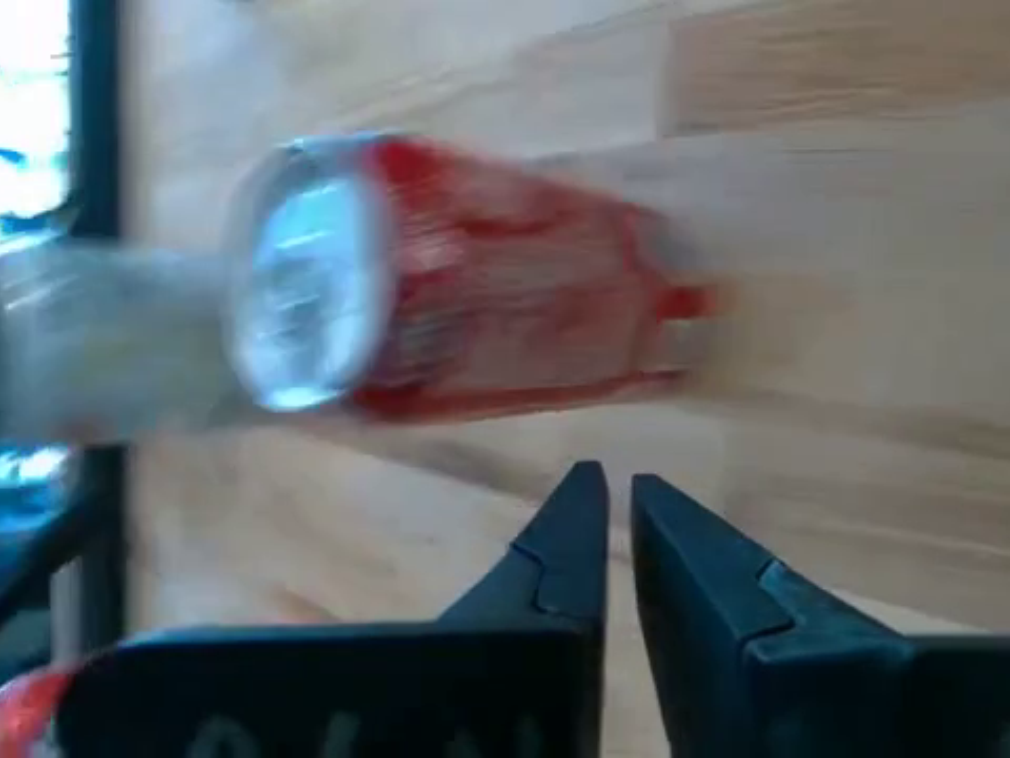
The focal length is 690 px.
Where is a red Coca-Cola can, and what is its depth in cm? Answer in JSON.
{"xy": [463, 291], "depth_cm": 14.5}
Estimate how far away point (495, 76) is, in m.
0.27
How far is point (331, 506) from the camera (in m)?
0.35
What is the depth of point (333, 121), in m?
0.34
